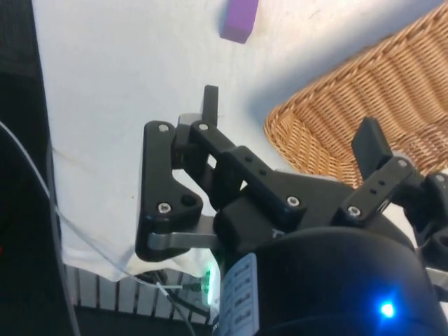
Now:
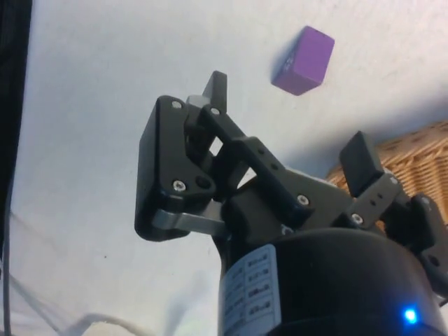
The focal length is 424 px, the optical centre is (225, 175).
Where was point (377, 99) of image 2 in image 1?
[310, 36]
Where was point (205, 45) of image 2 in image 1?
[160, 14]
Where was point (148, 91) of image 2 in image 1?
[128, 57]
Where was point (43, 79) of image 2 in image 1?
[51, 60]
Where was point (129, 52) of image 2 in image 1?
[106, 29]
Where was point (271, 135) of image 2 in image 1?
[232, 79]
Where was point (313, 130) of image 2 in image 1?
[265, 70]
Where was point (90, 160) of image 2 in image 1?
[100, 119]
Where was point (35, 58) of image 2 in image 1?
[42, 45]
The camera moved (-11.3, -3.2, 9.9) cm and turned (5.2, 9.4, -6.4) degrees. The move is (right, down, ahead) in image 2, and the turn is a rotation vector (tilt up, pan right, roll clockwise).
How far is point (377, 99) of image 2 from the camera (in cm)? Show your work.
In image 1: (310, 36)
Lens distortion: small
Corrected for the turn = (310, 36) rotated by (-5.2, -9.4, 6.4) degrees = (250, 86)
Disparity in x = 250 - 377 = -127 px
Pixels from centre = 250 - 225 = 25 px
Depth = (focal length * move right - pixels from centre * move ahead) / disparity = (424 * (-11.3) - 25 * 9.9) / (-127) = (-4791.2 - 247.5) / (-127) = -5038.7 / (-127) = 39.7 cm
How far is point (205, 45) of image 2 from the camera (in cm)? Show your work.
In image 1: (160, 14)
Lens distortion: small
Corrected for the turn = (160, 14) rotated by (-5.2, -9.4, 6.4) degrees = (106, 42)
Disparity in x = 106 - 205 = -99 px
Pixels from centre = 106 - 225 = -119 px
Depth = (focal length * move right - pixels from centre * move ahead) / disparity = (424 * (-11.3) - (-119) * 9.9) / (-99) = (-4791.2 - (-1178.1)) / (-99) = -3613.1 / (-99) = 36.5 cm
